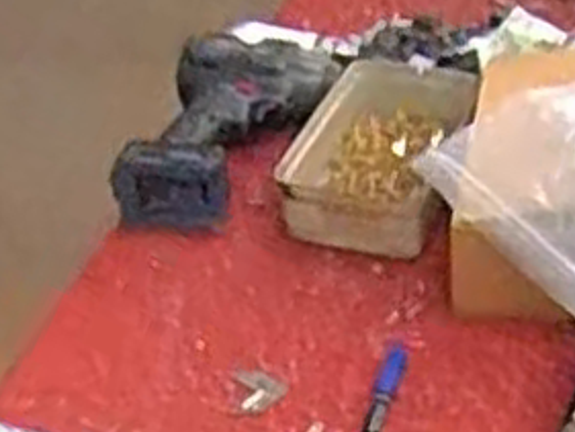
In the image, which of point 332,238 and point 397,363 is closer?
point 397,363

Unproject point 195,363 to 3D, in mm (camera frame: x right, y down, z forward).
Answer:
(-52, 84, 779)

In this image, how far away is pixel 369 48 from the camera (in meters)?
0.969

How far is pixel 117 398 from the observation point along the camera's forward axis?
2.505 ft

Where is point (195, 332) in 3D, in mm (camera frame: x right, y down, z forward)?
(-53, 68, 795)

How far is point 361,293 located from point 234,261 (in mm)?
84

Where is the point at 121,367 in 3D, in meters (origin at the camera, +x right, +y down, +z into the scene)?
(-0.093, 0.086, 0.779)

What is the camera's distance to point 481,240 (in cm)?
76.5

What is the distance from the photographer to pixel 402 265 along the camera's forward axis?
0.829 m

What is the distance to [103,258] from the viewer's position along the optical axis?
0.843m

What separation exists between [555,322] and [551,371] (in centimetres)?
3.6

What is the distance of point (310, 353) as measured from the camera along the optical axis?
77.9 cm

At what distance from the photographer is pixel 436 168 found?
0.818m

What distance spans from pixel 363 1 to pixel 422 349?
41.1 centimetres

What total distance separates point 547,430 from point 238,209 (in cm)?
27.2

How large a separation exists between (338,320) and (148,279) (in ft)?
0.390

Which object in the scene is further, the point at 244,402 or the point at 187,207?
the point at 187,207

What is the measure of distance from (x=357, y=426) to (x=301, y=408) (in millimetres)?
34

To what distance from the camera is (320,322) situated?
2.617ft

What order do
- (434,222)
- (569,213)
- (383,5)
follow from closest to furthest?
(569,213) < (434,222) < (383,5)

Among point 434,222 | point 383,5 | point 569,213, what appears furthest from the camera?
point 383,5

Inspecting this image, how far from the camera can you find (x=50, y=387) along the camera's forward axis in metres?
0.770

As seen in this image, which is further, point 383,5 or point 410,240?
point 383,5
